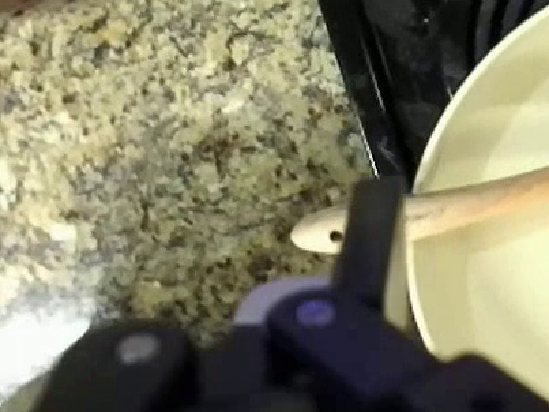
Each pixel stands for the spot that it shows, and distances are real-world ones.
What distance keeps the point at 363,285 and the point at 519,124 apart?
0.377 metres

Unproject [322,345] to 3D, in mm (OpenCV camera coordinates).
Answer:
(5, 15, 113)

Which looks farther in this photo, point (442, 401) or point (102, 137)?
point (102, 137)

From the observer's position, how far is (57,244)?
673mm

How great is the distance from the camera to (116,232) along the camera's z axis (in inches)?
25.96

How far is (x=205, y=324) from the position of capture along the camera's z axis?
67.1 cm

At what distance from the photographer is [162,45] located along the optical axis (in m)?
0.604

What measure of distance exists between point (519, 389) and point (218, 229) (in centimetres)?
55.1

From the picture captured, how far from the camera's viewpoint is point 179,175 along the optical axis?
634 mm

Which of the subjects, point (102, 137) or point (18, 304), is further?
point (18, 304)

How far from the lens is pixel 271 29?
1.915 ft

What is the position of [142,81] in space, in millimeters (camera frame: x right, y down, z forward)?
(-75, -74, 616)

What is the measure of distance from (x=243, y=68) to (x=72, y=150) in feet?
0.394

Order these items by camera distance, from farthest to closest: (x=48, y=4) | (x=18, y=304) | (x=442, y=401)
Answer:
(x=18, y=304)
(x=48, y=4)
(x=442, y=401)

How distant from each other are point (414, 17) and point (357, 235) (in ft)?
1.257

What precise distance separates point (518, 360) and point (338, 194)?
0.152 meters

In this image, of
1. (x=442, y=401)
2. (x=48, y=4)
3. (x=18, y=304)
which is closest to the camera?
(x=442, y=401)

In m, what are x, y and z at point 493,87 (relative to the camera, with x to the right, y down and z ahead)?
(0.101, -0.055, 0.455)

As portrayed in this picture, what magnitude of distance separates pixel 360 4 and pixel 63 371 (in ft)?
1.359

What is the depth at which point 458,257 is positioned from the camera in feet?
1.681

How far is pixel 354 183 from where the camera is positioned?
60.8cm

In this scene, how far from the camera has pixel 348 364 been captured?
10.8 centimetres
